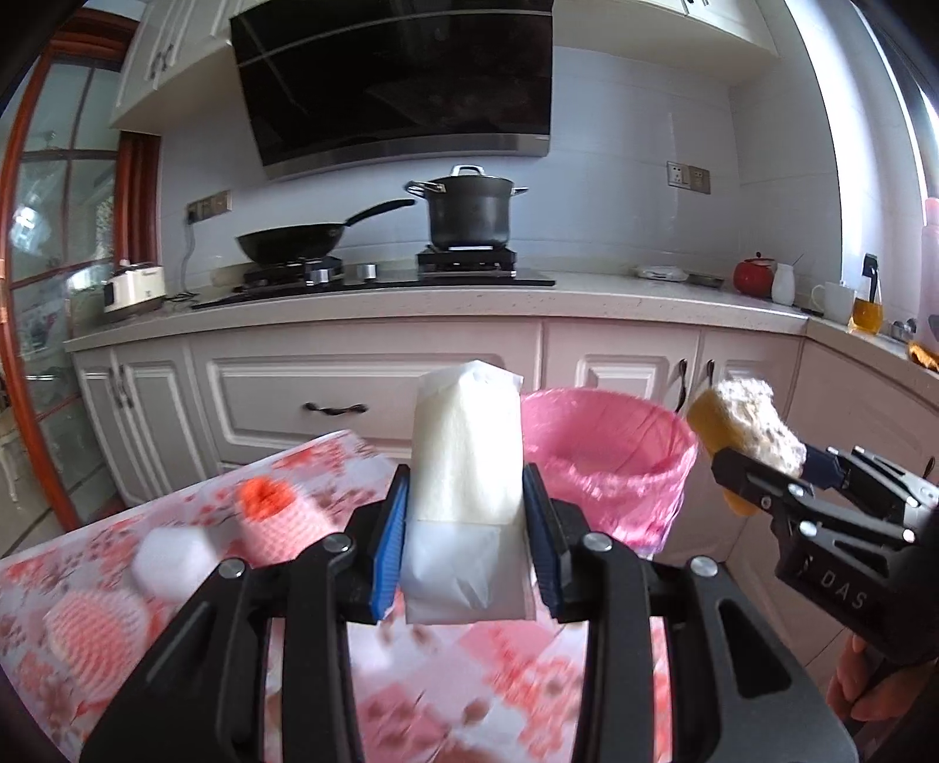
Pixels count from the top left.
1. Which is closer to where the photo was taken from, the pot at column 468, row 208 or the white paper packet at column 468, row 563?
The white paper packet
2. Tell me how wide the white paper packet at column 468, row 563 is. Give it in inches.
1.4 in
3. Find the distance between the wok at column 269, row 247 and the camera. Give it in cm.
74.3 cm
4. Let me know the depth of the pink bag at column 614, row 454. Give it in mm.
505 mm
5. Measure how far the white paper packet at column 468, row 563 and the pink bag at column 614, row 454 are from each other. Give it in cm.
46.5 cm
